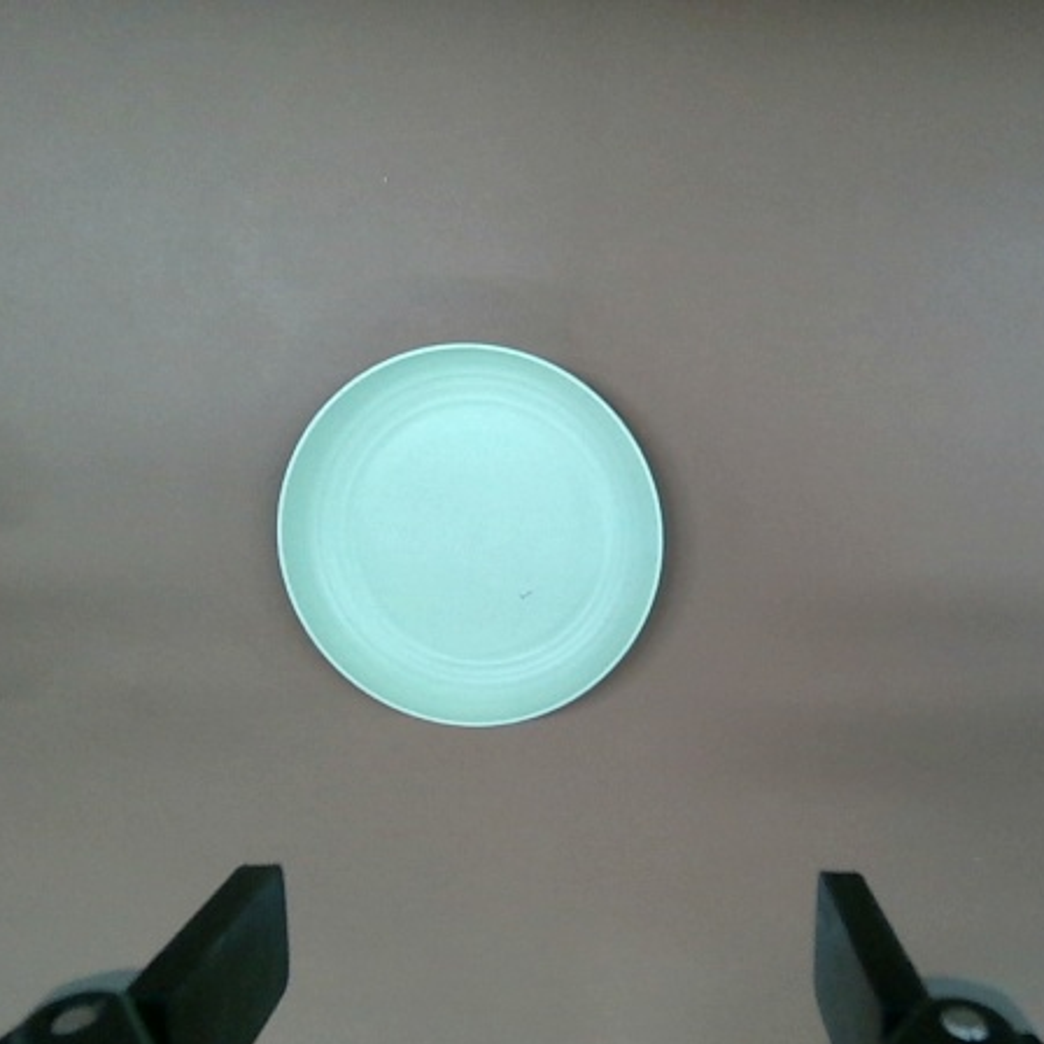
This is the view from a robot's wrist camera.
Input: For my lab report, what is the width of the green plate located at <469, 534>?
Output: Something like 0.226m.
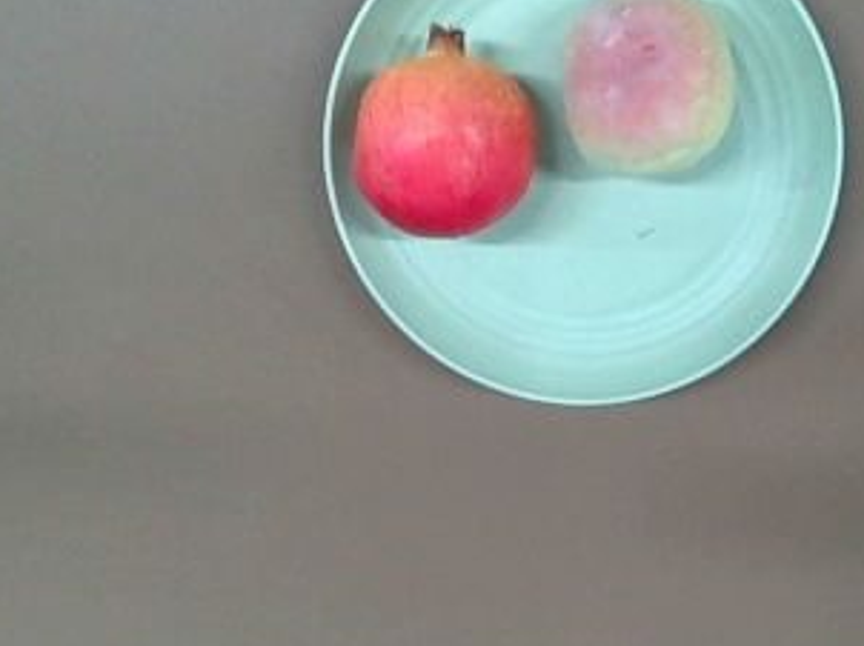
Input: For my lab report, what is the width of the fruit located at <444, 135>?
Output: Something like 0.076m.
